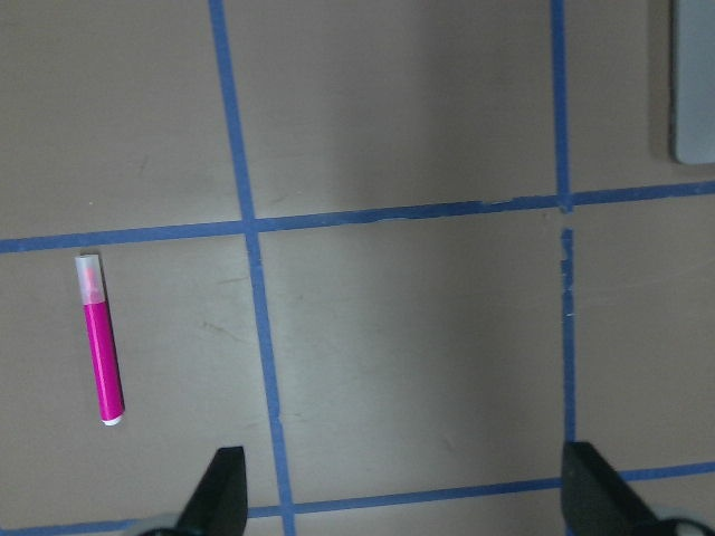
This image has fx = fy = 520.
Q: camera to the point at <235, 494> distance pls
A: ~13.3 cm
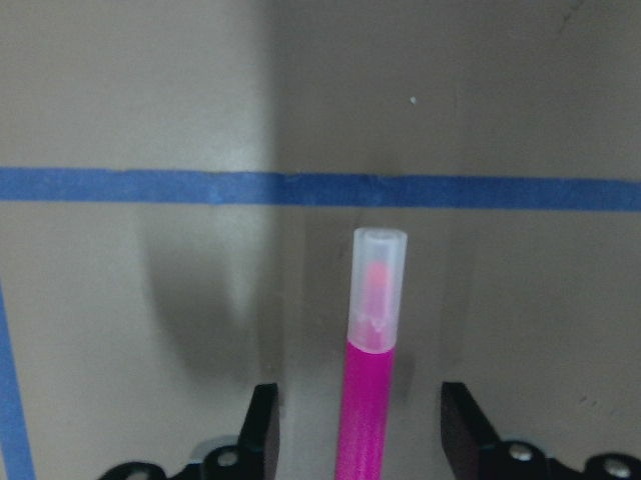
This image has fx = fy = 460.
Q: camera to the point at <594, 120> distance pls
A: ~13.8 cm
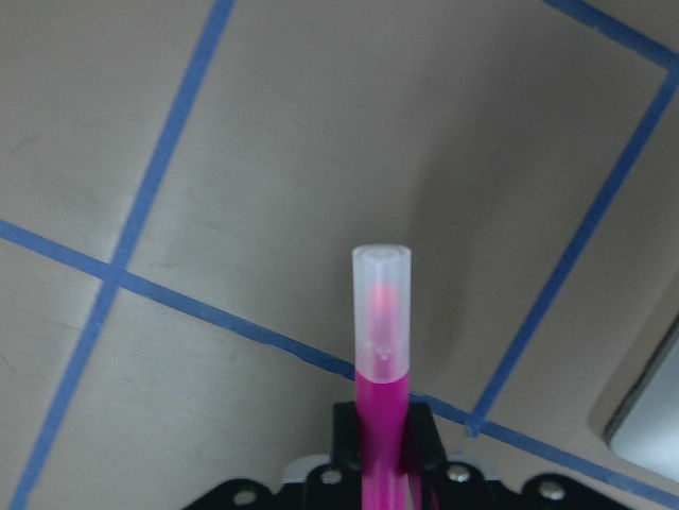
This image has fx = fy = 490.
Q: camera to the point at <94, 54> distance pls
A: ~25.5 cm
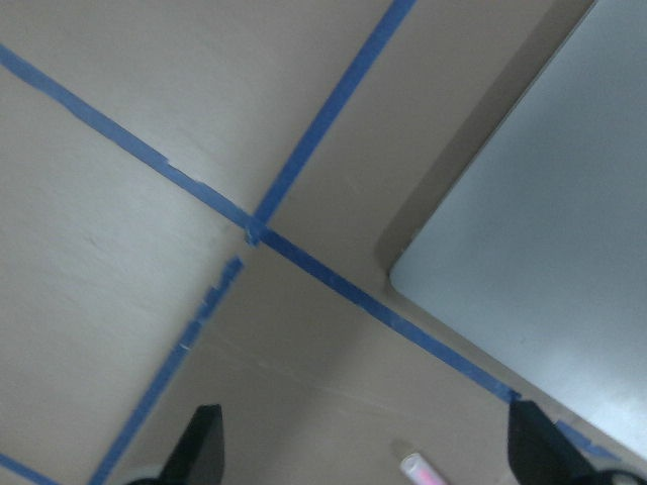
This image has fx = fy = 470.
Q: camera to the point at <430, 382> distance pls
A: ~31.0 cm
